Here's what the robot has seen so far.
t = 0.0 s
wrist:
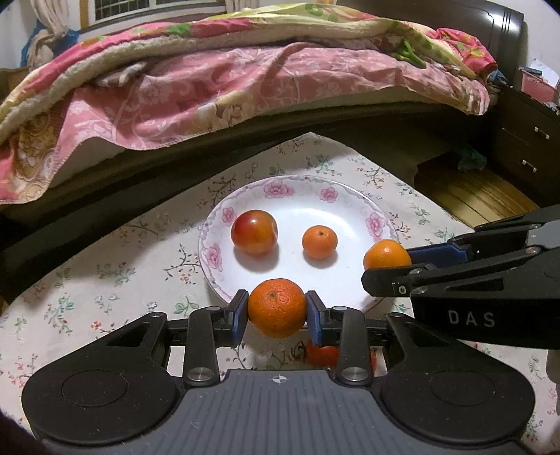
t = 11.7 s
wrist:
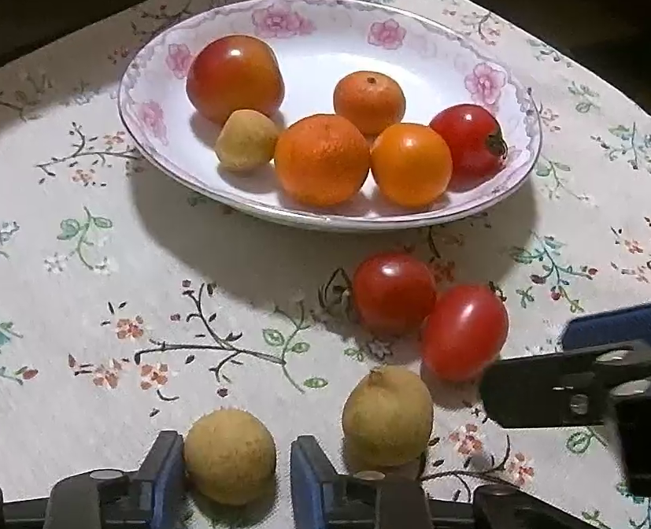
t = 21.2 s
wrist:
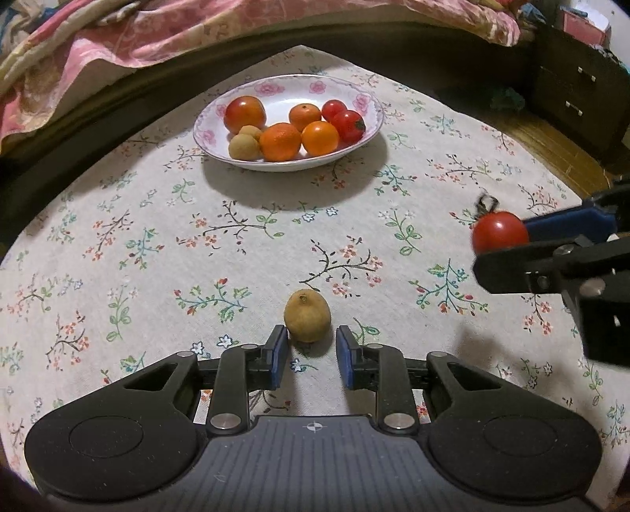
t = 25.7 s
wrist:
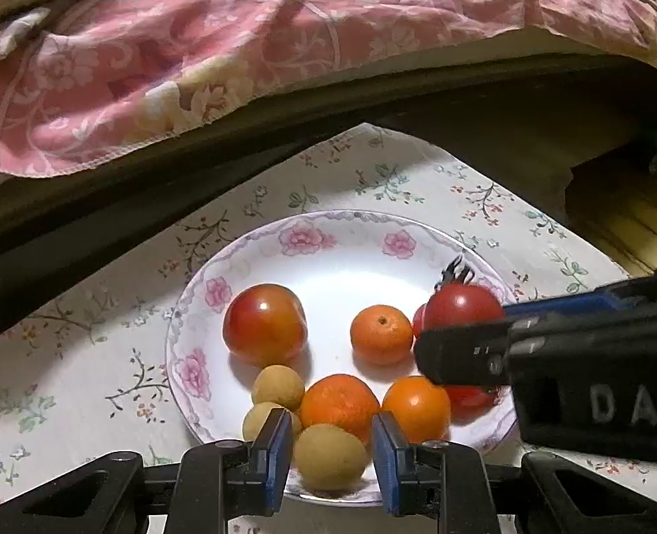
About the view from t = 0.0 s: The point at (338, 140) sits 40 centimetres from the camera.
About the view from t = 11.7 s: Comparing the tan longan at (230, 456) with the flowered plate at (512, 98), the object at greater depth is the flowered plate.
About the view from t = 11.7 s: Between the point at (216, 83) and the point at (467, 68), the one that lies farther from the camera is the point at (467, 68).
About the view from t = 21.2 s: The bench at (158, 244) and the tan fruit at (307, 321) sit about 14 centimetres from each other.
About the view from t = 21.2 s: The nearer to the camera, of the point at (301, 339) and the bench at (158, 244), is the point at (301, 339).
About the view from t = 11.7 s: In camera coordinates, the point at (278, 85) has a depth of 25 centimetres.
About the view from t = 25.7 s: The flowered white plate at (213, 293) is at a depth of 26 centimetres.
